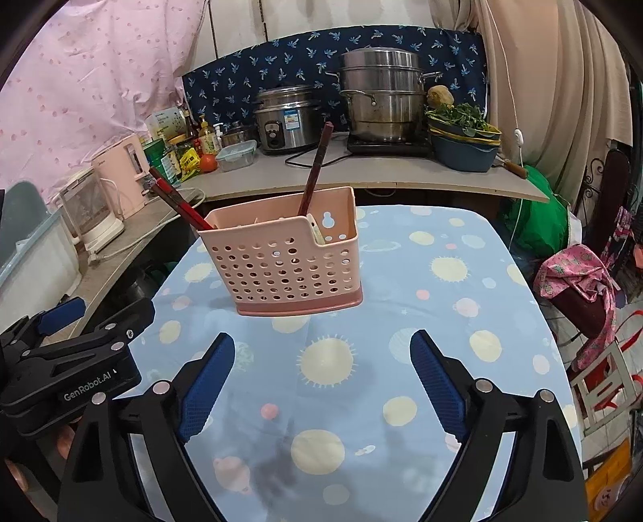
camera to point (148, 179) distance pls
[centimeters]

About 69.3 cm

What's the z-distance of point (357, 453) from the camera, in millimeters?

About 193 mm

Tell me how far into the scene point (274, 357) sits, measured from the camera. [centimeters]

About 29.2 cm

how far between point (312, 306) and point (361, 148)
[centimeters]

About 59.6 cm

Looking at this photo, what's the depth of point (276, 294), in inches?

About 12.6 in

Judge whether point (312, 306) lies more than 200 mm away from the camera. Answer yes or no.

Yes

